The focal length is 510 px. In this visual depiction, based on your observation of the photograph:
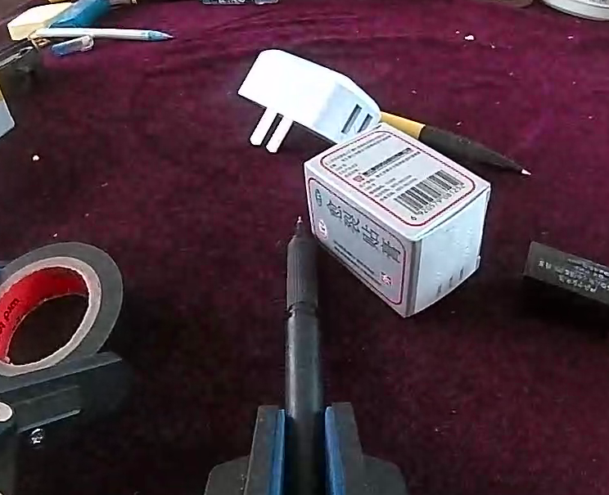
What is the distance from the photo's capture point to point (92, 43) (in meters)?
0.348

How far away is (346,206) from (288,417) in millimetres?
60

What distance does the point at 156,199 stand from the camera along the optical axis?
0.199 metres

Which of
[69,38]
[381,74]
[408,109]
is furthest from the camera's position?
[69,38]

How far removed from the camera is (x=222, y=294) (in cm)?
16.1

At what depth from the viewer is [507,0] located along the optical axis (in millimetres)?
340

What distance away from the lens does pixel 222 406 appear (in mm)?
133

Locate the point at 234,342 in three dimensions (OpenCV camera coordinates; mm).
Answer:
(-21, 28, 148)

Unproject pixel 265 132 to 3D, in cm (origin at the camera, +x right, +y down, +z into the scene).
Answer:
(-1.6, -4.8, 20.7)

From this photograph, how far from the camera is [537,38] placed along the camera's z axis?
0.297 metres

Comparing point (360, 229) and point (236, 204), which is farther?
point (236, 204)

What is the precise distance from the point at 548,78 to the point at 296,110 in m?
0.168

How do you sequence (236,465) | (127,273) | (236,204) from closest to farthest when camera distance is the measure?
(236,465)
(127,273)
(236,204)

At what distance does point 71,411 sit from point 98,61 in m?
0.283

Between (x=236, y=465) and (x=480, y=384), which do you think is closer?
(x=236, y=465)

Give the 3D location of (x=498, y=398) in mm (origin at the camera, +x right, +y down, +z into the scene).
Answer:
(54, 41, 128)

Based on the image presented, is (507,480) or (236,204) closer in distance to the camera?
(507,480)

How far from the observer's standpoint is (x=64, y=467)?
0.120m

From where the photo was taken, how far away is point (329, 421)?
10.9 centimetres

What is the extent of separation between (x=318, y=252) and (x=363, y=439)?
0.067m

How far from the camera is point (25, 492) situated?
0.114m

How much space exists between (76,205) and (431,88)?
0.181 metres

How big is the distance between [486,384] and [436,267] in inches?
1.42
